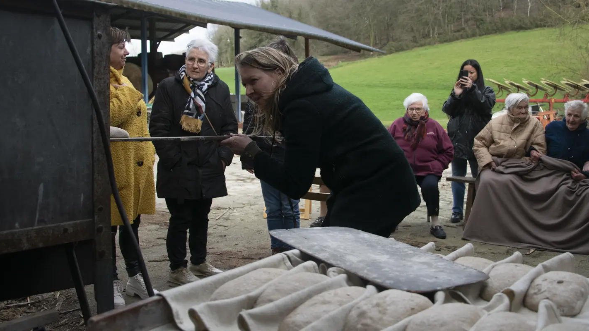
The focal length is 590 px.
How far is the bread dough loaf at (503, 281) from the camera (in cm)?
162.9
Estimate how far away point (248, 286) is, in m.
1.579
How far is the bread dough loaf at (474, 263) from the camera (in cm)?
182.2
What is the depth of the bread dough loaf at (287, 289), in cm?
153.3
